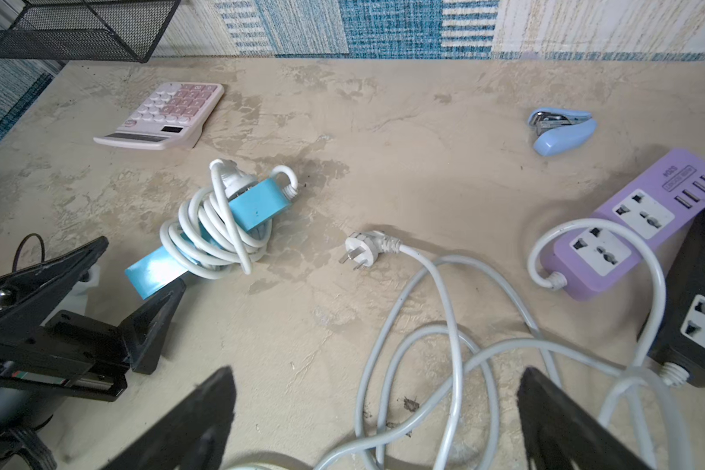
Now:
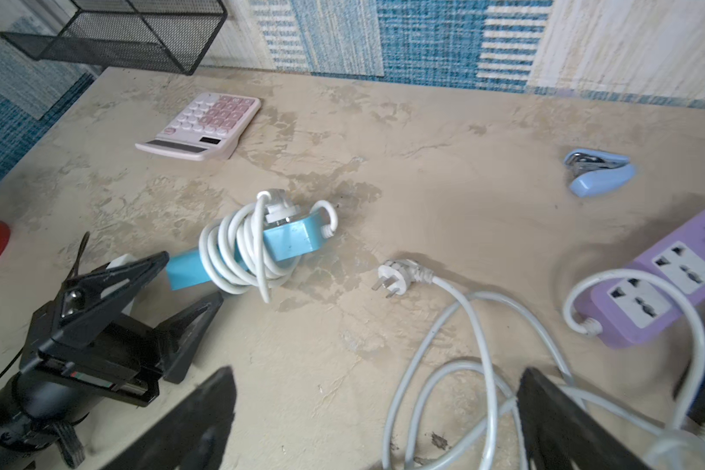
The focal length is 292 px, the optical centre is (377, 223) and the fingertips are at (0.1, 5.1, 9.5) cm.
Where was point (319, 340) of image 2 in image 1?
[290, 319]
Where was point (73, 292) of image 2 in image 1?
[1, 291]
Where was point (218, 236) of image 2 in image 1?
[179, 219]
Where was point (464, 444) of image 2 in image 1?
[430, 402]
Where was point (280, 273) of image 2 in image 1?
[254, 244]
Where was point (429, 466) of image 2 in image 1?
[400, 428]
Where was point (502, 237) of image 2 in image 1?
[469, 202]
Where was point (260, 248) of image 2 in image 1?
[230, 222]
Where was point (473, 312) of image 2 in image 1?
[439, 276]
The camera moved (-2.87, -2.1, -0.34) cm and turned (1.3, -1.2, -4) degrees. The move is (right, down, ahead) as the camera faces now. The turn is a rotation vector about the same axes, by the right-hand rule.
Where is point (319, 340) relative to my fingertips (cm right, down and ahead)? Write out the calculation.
Match in image 1: (290, 319)
Lens distortion: small
Corrected for the turn = (290, 319) rotated by (-1.3, 1.2, 4) degrees = (289, 320)
Shift in x = 289 - 319 = -30 px
Pixels from centre = 289 - 377 = -88 px
Depth = (focal length * move right - pixels from centre * move ahead) / shift = (292 * (-2.87) - (-88) * (-0.34)) / (-30) = (-838.04 - 29.92) / (-30) = -867.96 / (-30) = 28.9 cm
Right of the camera ~ -5.8 cm
Down from the camera ~ 10.8 cm
From the fingertips = (right, down, depth) - fingertips = (-5.8, 10.8, 28.9) - (0.1, 5.1, 9.5) = (-5.9, 5.7, 19.4) cm
Between the fingers? no
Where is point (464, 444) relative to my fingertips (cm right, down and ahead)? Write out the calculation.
Match in image 1: (430, 402)
Lens distortion: small
Corrected for the turn = (430, 402) rotated by (-1.3, 1.2, 4) degrees = (424, 415)
Shift in x = 424 - 464 = -40 px
Pixels from centre = 424 - 377 = 47 px
Depth = (focal length * move right - pixels from centre * move ahead) / shift = (292 * (-2.87) - 47 * (-0.34)) / (-40) = (-838.04 - (-15.98)) / (-40) = -822.06 / (-40) = 20.6 cm
Right of the camera ~ 6.1 cm
Down from the camera ~ 14.6 cm
From the fingertips = (right, down, depth) - fingertips = (6.1, 14.6, 20.6) - (0.1, 5.1, 9.5) = (6.0, 9.5, 11.1) cm
Between the fingers? no
